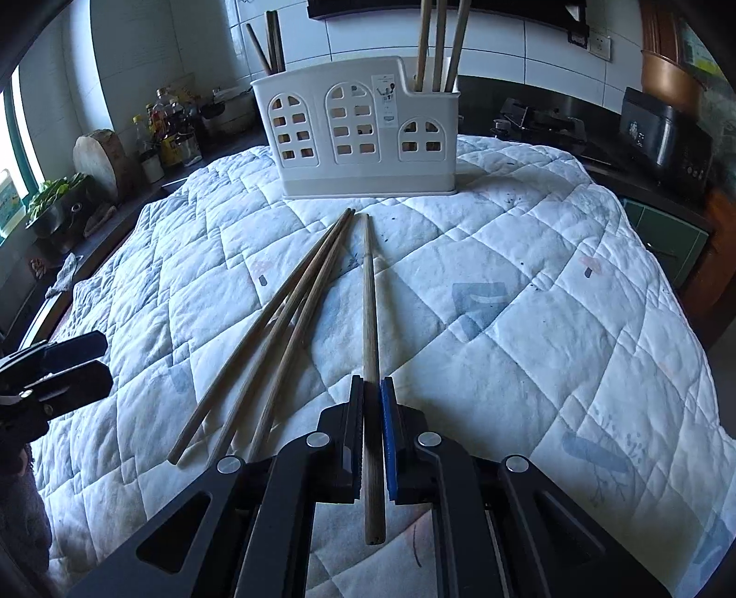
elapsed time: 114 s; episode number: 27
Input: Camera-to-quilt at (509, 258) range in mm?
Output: Approximately 199 mm.
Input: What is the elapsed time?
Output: 114 s
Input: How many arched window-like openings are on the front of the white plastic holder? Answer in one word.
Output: Three
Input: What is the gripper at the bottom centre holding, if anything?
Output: A wooden chopstick
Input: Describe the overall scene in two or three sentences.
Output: A quilted pale cloth with a faint printed pattern covers a surface in a kitchen, with thin wooden sticks and a white plastic holder on it. A black gripper reaches in from the bottom, and another dark gripper is partly visible on the left. Dark countertops, bottles, leafy greens and white wall tiles can be seen in the background.
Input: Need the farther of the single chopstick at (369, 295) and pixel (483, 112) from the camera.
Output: It would be pixel (483, 112).
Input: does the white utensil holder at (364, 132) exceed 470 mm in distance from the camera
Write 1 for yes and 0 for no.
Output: 0
